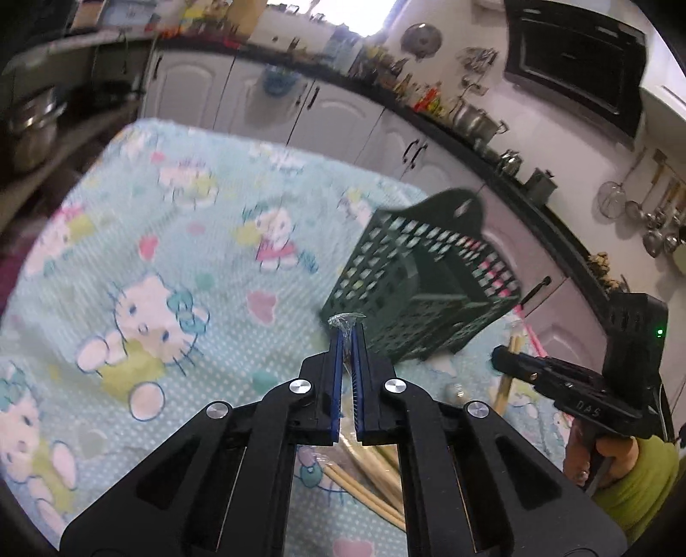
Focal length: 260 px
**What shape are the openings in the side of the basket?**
The openings are small and roughly square, arranged in a grid.

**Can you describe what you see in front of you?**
I see a kitchen with a table covered by a light blue cartoon-cat cloth, a dark green basket tipped over with some long utensils nearby, a person's hand holding another black gripper device on the right, and white cabinets with a dark countertop behind.

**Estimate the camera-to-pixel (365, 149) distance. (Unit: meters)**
1.374

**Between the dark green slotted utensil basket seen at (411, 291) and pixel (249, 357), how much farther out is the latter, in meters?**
0.040

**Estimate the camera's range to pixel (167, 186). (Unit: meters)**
0.274

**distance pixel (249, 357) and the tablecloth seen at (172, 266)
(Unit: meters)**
0.114

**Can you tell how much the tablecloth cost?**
No, I can't tell its price.

